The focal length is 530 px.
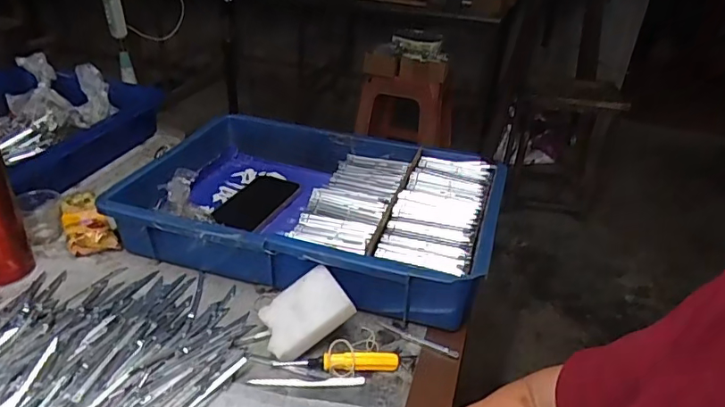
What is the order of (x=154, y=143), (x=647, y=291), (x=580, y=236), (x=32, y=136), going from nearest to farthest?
(x=32, y=136) < (x=154, y=143) < (x=647, y=291) < (x=580, y=236)

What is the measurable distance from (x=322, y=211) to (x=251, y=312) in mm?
139

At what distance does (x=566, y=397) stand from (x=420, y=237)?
255mm

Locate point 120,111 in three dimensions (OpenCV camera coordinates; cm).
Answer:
(-37.0, -14.2, 80.7)

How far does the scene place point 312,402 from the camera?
1.478 feet

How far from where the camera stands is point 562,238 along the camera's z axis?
1.686m

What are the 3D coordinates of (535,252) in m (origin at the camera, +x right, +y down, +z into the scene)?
(0.527, 0.149, 1.607)

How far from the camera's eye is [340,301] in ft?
1.612

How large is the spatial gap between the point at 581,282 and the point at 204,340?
129.0 centimetres

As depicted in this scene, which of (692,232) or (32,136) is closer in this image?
(32,136)

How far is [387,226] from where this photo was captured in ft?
1.867

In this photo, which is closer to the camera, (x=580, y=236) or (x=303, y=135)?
(x=303, y=135)

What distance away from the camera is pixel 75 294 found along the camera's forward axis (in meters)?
0.553

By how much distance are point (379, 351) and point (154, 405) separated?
0.665 ft

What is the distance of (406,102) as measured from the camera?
1.728m

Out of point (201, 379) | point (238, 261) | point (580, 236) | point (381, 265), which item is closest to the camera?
point (201, 379)

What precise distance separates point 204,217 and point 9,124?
11.86 inches

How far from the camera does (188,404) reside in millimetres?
438

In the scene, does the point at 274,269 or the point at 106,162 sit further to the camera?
the point at 106,162

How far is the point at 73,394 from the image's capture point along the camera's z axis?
0.427m

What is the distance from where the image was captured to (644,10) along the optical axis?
172.9cm

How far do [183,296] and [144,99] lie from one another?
43.0 cm

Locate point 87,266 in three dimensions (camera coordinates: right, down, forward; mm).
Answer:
(-314, 72, 600)
